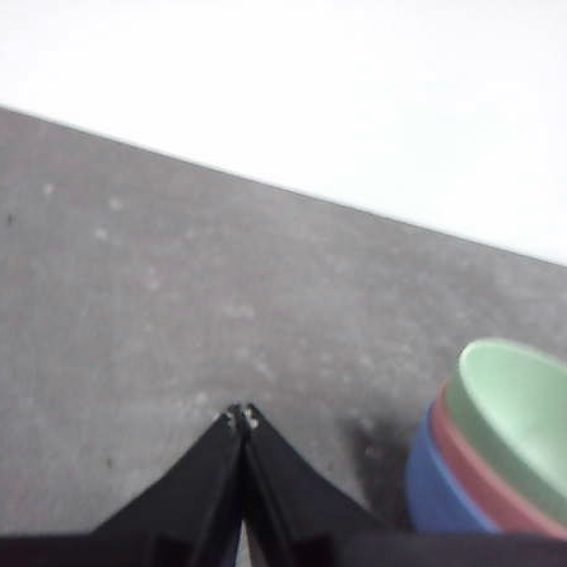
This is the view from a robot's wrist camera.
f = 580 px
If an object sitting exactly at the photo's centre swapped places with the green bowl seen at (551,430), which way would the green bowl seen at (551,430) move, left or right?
left
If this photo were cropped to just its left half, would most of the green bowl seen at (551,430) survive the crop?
no
